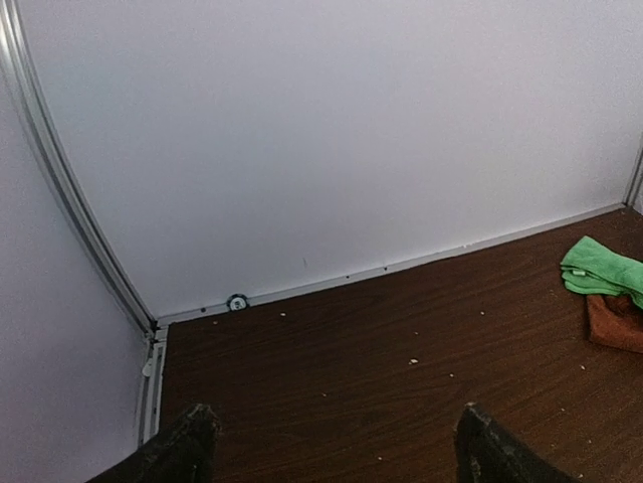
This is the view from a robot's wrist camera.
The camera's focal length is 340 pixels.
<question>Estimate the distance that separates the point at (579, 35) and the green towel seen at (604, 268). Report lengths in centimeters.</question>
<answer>41.5 cm</answer>
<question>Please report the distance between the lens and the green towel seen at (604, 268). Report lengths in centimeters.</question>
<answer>44.1 cm</answer>
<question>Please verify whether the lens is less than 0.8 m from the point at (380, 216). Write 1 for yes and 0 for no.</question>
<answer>1</answer>
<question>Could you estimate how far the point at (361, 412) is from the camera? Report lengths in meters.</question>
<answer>0.383 m</answer>
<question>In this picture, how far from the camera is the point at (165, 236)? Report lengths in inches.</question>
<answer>18.9 in</answer>
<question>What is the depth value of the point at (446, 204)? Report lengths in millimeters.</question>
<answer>559 mm</answer>
